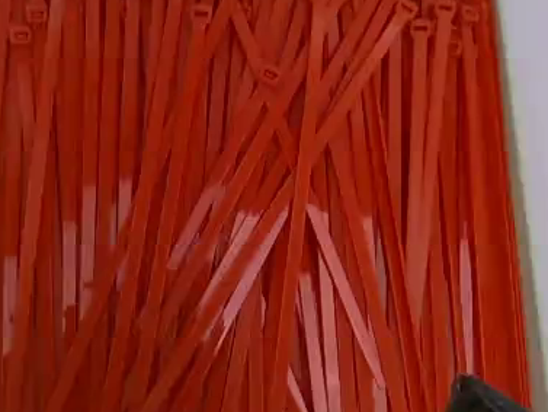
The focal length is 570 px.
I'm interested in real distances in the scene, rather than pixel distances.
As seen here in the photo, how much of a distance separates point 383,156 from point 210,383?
0.399 ft

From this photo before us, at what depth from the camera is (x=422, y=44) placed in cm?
26.7

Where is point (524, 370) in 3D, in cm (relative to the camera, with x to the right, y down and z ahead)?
(10.8, 7.1, 25.8)

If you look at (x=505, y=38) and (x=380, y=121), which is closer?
(x=380, y=121)

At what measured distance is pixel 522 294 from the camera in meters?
0.265

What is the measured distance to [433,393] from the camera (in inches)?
9.59

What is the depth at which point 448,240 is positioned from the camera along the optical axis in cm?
26.0

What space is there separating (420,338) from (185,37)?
0.541 ft

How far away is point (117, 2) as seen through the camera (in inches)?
9.60

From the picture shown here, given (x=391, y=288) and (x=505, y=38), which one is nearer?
(x=391, y=288)

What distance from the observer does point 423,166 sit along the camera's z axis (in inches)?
10.21

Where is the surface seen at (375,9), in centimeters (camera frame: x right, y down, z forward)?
(4.6, -9.1, 26.7)

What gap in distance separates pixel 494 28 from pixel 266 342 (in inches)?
7.43

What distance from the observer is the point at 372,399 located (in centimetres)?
23.5

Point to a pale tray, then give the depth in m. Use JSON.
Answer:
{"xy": [538, 361], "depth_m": 0.262}

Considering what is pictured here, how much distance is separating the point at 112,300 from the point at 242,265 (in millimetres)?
55

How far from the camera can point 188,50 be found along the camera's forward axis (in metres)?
0.245

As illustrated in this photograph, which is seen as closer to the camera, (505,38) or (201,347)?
(201,347)
